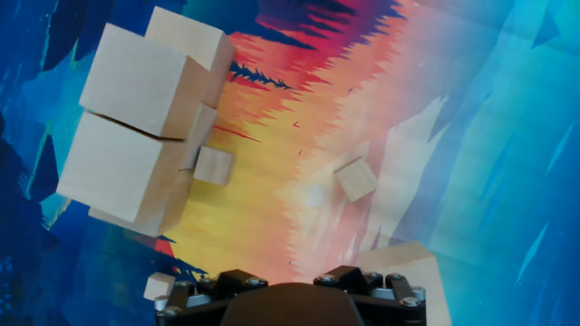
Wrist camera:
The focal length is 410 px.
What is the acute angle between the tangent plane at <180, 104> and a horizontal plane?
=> 89°.
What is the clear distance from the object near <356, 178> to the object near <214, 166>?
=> 9.3 centimeters.
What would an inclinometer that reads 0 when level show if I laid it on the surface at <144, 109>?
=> 1°.
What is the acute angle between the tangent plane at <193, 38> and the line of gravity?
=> 89°.
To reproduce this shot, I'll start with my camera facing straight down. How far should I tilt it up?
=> 3°.
